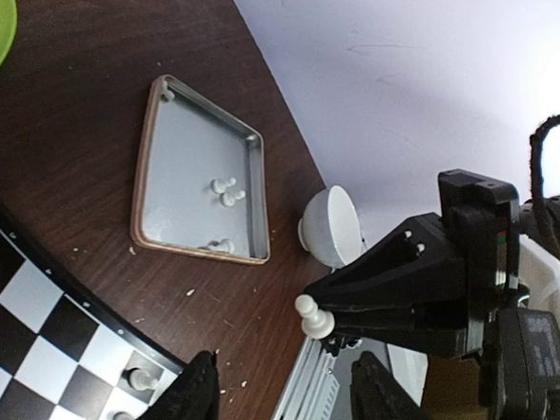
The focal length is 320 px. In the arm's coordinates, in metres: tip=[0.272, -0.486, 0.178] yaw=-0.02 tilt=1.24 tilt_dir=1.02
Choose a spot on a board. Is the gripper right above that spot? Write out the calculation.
Board: pixel (54, 354)
Going straight down, the gripper lands at: (93, 349)
Offset right in the picture ≈ -0.026 m
Offset up in the picture ≈ -0.010 m
Picture right, in the arm's axes = (cos(yaw), sin(yaw)) = (cos(-0.02), sin(-0.02)) = (1.000, -0.020)
Picture up, in the arm's axes = (-sin(yaw), cos(yaw)) = (0.020, 1.000)
Move = offset right × picture right + offset up × picture up = -0.026 × (1.000, -0.020) + (-0.010) × (0.020, 1.000) = (-0.026, -0.009) m
New position = tip + move = (0.272, -0.486) + (-0.026, -0.009) = (0.246, -0.495) m
Length of the move = √((-0.026)² + (-0.009)²) = 0.028 m
Lined up (within 0.02 m)? 0.028 ≥ 0.02, so no
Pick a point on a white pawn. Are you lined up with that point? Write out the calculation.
White pawn: pixel (317, 323)
Going straight down, the gripper lands at: (93, 349)
Offset right in the picture ≈ 0.042 m
Offset up in the picture ≈ 0.021 m
Picture right, in the arm's axes = (cos(yaw), sin(yaw)) = (cos(-0.02), sin(-0.02)) = (1.000, -0.020)
Picture up, in the arm's axes = (-sin(yaw), cos(yaw)) = (0.020, 1.000)
Move = offset right × picture right + offset up × picture up = 0.042 × (1.000, -0.020) + 0.021 × (0.020, 1.000) = (0.042, 0.020) m
New position = tip + move = (0.272, -0.486) + (0.042, 0.020) = (0.314, -0.466) m
Length of the move = √(0.042² + 0.020²) = 0.047 m
Lined up (within 0.02 m)? 0.047 ≥ 0.02, so no
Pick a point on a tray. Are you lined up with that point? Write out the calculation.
Tray: pixel (195, 145)
Going straight down, the gripper lands at: (93, 349)
Offset right in the picture ≈ 0.063 m
Offset up in the picture ≈ 0.212 m
Picture right, in the arm's axes = (cos(yaw), sin(yaw)) = (cos(-0.02), sin(-0.02)) = (1.000, -0.020)
Picture up, in the arm's axes = (-sin(yaw), cos(yaw)) = (0.020, 1.000)
Move = offset right × picture right + offset up × picture up = 0.063 × (1.000, -0.020) + 0.212 × (0.020, 1.000) = (0.067, 0.211) m
New position = tip + move = (0.272, -0.486) + (0.067, 0.211) = (0.339, -0.275) m
Length of the move = √(0.067² + 0.211²) = 0.221 m
Lined up (within 0.02 m)? 0.221 ≥ 0.02, so no
